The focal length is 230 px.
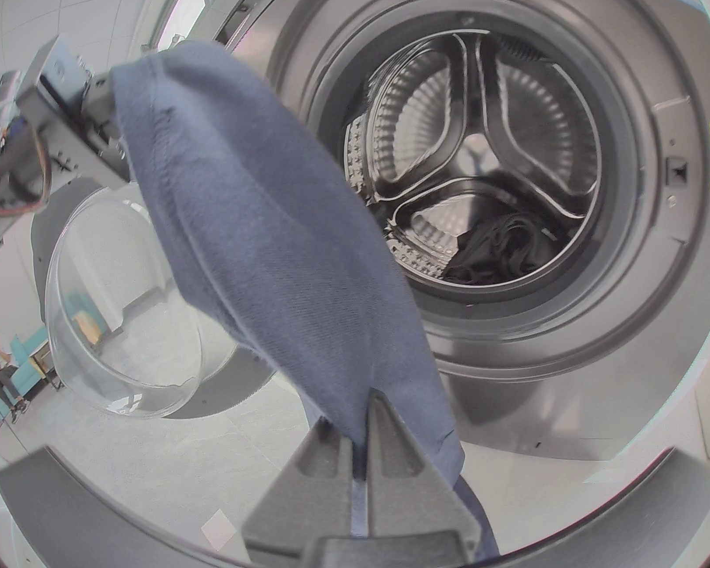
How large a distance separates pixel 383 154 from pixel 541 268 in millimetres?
406

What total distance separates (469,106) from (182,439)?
115.6 cm

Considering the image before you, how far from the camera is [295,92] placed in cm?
19.5

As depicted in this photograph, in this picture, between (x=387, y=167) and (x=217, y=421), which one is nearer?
(x=387, y=167)

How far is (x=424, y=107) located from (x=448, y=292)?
14.41 inches

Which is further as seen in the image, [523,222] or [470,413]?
[470,413]

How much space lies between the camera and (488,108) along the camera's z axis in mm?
294

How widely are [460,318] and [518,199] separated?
28.4cm

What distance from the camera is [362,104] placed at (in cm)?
21.6

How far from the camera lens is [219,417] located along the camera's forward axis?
2.045ft

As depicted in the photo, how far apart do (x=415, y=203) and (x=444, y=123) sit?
185mm

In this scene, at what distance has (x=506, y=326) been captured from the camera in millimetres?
210

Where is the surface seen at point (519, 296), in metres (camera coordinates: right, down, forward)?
(0.184, 0.016, 0.222)

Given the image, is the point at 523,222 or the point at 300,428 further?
the point at 300,428

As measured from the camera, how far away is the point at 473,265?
29.6 cm

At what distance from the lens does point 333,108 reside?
0.193 metres

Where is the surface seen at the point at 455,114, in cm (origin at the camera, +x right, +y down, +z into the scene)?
(18.7, -31.0, 33.3)

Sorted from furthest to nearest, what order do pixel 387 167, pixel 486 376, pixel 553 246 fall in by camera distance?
pixel 387 167, pixel 486 376, pixel 553 246

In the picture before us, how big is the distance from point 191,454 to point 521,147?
109.9 centimetres

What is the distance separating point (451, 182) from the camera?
41.7 centimetres

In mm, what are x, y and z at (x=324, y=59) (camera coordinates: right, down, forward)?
(-29, -215, 158)

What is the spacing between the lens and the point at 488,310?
0.787ft

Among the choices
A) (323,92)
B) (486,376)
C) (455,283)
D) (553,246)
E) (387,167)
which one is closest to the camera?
(323,92)
